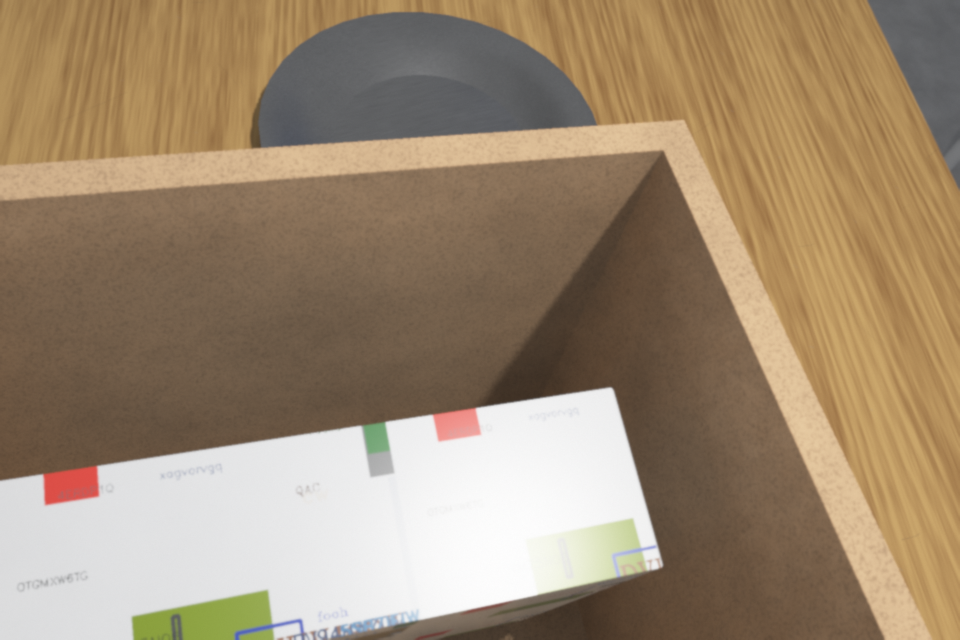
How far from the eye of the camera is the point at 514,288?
0.352 meters

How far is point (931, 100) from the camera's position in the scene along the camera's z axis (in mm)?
1887

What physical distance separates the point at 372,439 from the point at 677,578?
0.132m

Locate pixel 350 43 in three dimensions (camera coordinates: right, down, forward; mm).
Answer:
(-86, -183, 596)

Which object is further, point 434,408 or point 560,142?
point 434,408

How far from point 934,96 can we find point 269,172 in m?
1.970

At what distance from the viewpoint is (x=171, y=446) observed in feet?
1.298

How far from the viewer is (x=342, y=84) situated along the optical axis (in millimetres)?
584

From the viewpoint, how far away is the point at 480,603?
25.8 cm

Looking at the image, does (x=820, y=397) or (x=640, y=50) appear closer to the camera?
(x=820, y=397)

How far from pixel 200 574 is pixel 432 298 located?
0.138m

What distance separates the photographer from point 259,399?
37.8 centimetres

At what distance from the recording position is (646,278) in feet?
1.056

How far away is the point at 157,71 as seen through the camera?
1.881 feet

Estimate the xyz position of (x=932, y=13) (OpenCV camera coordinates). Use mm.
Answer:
(1035, -701, 2057)

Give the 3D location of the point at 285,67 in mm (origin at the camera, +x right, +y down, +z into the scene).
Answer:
(-123, -160, 569)

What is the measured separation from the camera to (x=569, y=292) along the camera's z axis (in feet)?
1.198

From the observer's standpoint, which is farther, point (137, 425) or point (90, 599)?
point (137, 425)

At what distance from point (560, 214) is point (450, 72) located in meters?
0.325

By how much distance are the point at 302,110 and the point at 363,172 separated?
311 mm

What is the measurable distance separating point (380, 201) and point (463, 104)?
33.1 centimetres

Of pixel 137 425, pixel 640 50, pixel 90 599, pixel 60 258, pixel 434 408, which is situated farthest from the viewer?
pixel 640 50

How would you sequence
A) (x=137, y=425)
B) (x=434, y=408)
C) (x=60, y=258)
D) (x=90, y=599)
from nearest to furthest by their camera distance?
(x=90, y=599)
(x=60, y=258)
(x=137, y=425)
(x=434, y=408)
